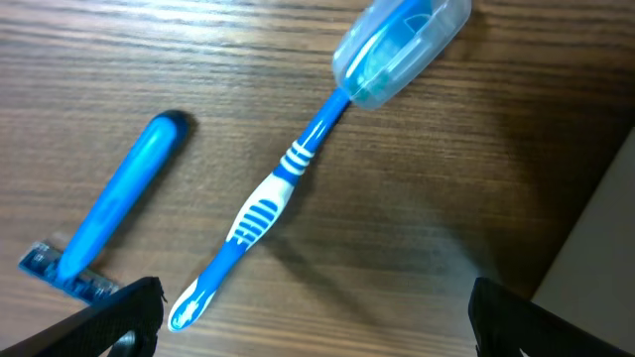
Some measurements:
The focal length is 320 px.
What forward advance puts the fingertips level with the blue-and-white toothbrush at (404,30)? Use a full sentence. In the pointing direction, the distance still to close between the jaws and the blue-and-white toothbrush at (404,30) is 1.2 cm.
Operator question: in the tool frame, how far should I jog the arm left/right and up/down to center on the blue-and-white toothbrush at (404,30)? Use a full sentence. It's 2.1 cm right and 7.1 cm up in the gripper's frame.
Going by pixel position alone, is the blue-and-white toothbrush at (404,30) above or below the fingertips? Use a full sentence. The blue-and-white toothbrush at (404,30) appears above the fingertips in the photo.
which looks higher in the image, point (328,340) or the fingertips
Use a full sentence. In the image, the fingertips appear higher than point (328,340).
